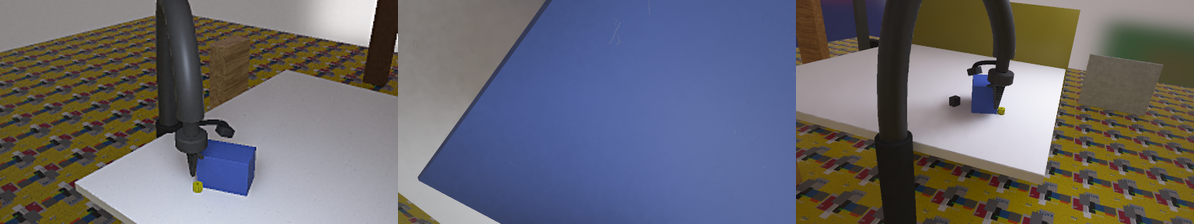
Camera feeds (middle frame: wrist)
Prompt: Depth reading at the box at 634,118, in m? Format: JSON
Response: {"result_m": 0.024}

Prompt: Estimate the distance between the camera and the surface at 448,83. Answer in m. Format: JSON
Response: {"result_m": 0.123}

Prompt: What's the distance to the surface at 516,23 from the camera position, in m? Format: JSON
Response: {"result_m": 0.104}

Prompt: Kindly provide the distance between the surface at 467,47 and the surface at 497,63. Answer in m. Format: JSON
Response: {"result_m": 0.022}

